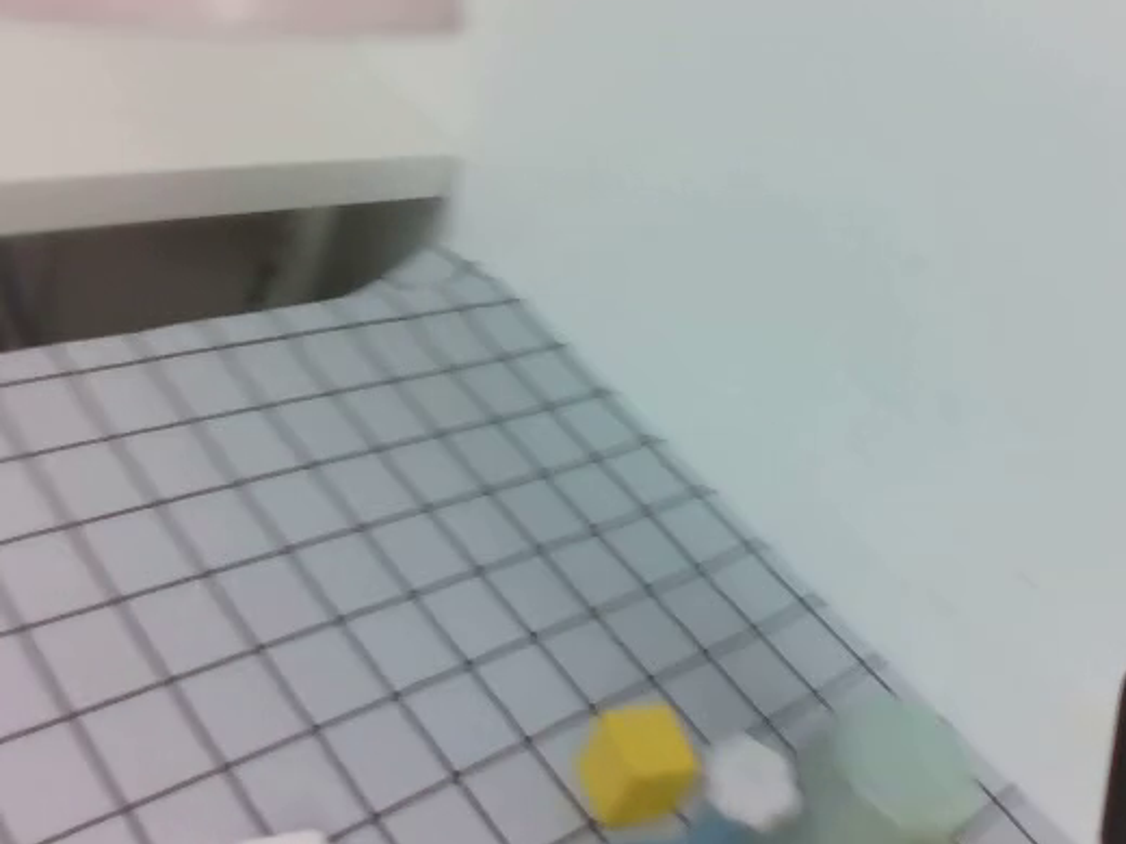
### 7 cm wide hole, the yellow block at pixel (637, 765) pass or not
yes

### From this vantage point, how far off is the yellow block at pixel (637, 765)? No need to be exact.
Approximately 49 cm.

